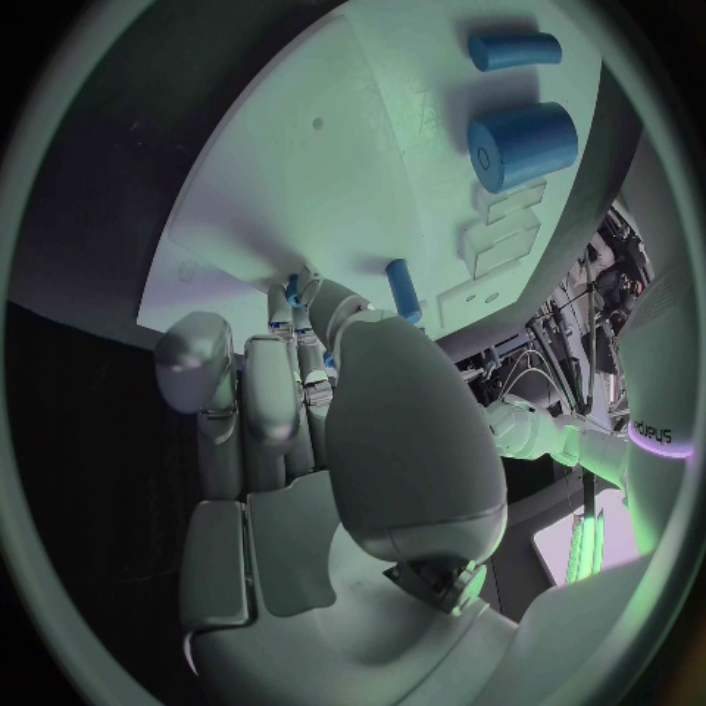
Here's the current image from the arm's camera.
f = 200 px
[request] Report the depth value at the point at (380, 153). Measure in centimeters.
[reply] 7
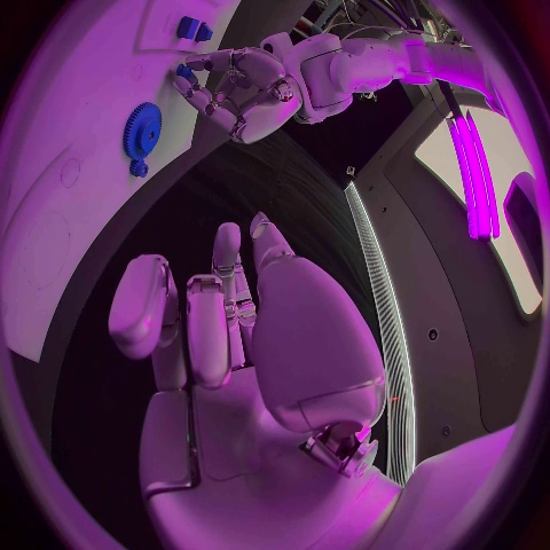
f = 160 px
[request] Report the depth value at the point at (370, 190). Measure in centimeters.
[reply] 218
